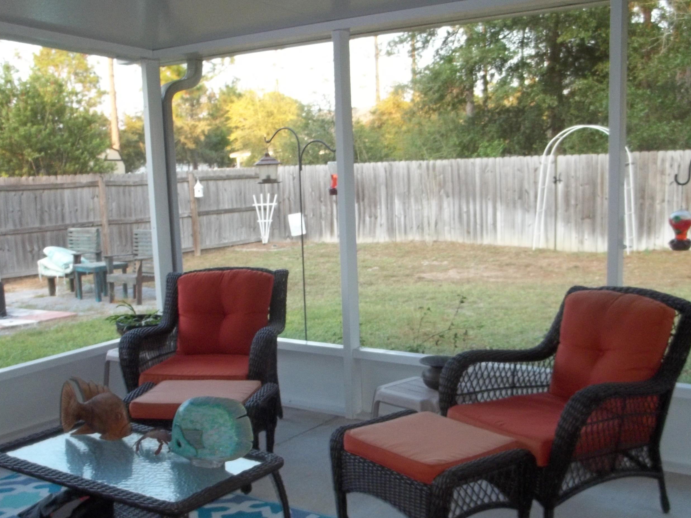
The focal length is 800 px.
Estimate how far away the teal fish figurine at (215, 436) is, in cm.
267.4
